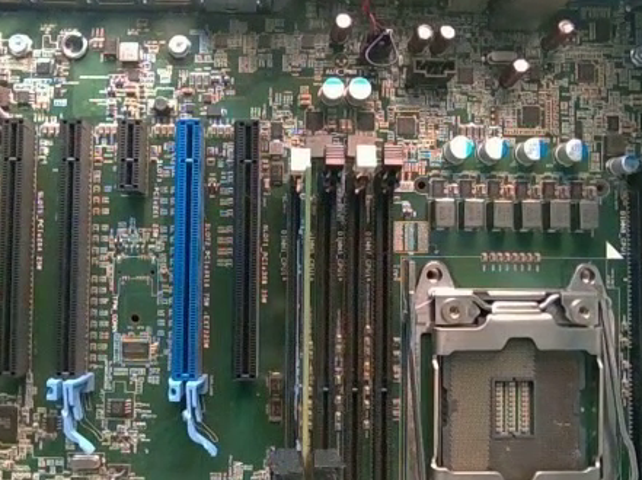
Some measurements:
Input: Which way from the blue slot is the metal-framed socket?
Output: To the right of it
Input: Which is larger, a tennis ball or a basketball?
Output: A basketball
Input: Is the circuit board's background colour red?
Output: No, it's green
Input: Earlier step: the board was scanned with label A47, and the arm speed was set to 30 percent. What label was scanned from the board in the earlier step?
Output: The label scanned was A47.
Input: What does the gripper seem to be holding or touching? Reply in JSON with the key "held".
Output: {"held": "thin green circuit board stick"}
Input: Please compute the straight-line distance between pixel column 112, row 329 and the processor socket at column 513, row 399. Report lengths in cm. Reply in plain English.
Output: Best guess: 14.5 centimetres.
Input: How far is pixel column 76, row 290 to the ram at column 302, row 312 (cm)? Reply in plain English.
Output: Straight line: 8.0 centimetres.
